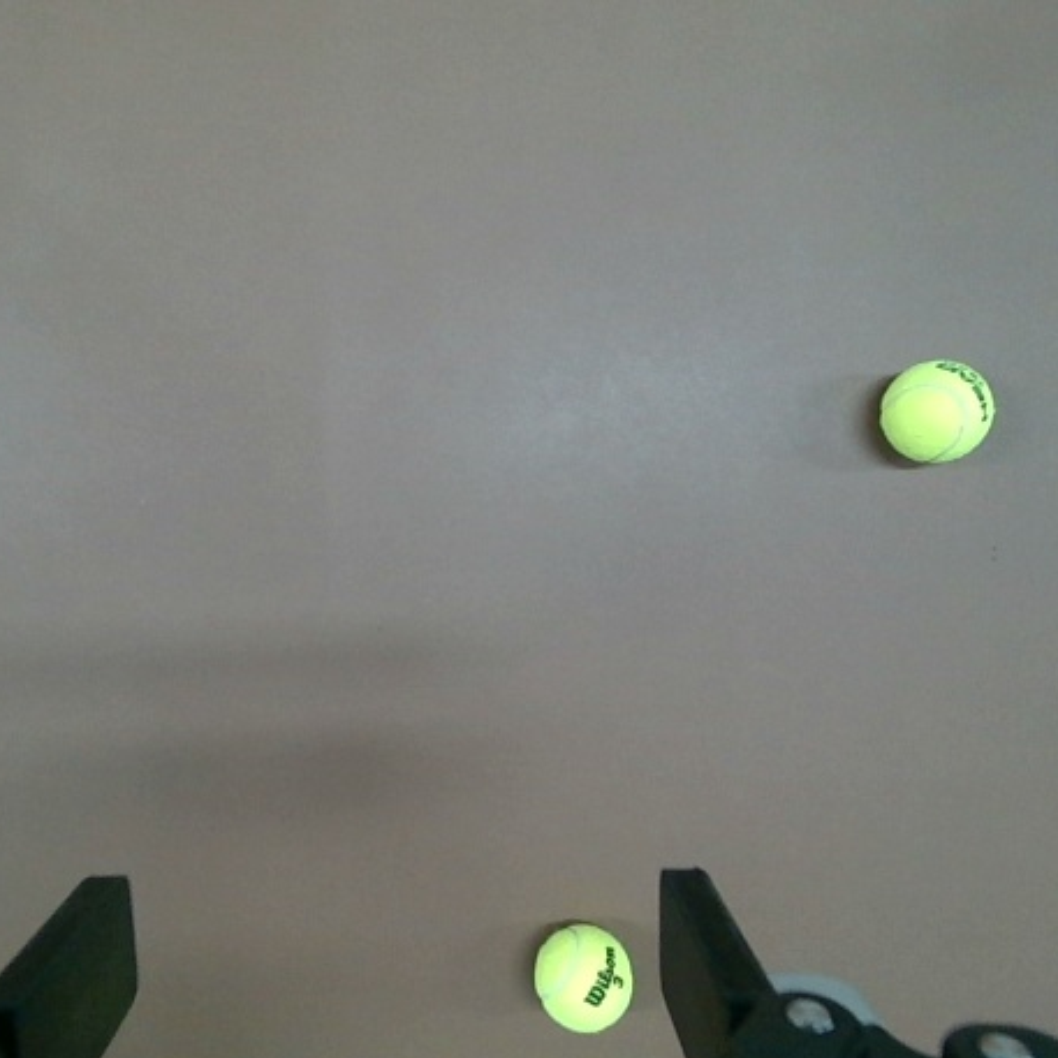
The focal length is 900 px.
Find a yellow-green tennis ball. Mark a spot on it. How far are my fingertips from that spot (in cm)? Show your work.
Where the fingertips would meet: at (397, 885), depth: about 16.4 cm
Yellow-green tennis ball: at (938, 410), depth: about 56.4 cm
Ahead = object depth - fingertip depth = 56.4 - 16.4 = 40.0 cm
Right of the fingertips: about 31.6 cm
Down from the fingertips: about -15.4 cm
Total distance = sqrt(ahead^2 + right^2 + down^2) = sqrt(40.0^2 + 31.6^2 + (-15.4)^2) = 53.3 cm
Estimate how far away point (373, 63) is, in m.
0.61
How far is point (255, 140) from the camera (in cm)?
62.1
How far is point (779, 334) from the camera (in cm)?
61.9
